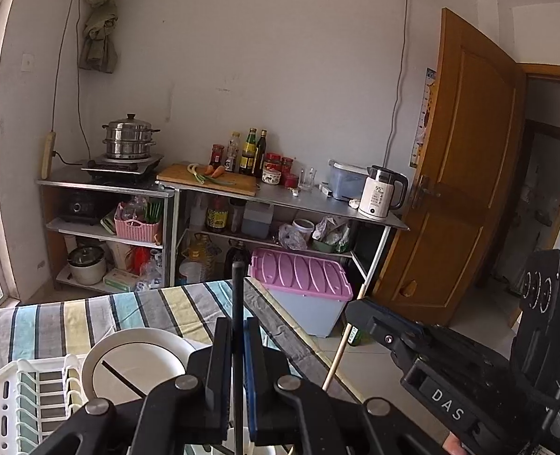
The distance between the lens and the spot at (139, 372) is 11.6 in.
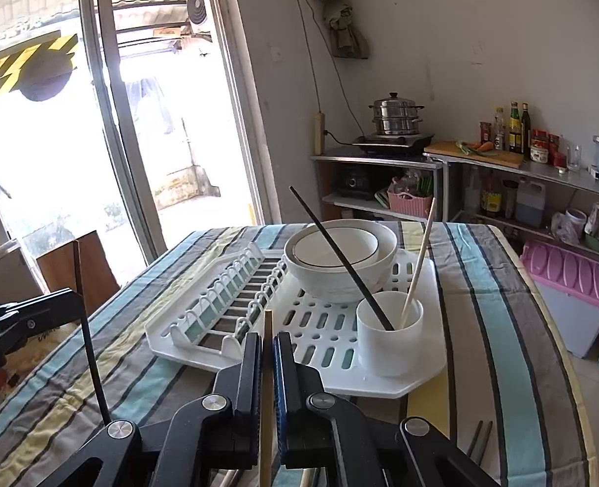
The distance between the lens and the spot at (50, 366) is 13.0 in.
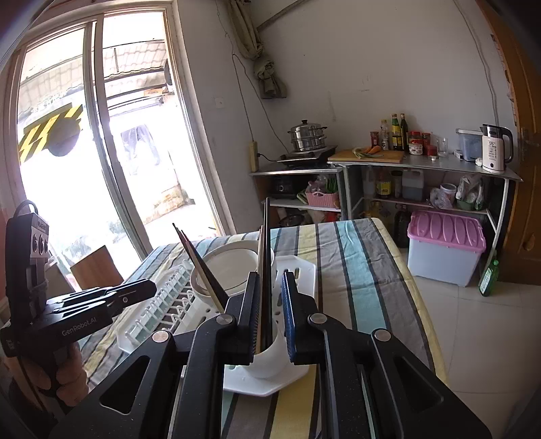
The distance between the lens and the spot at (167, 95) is 97.7 in.
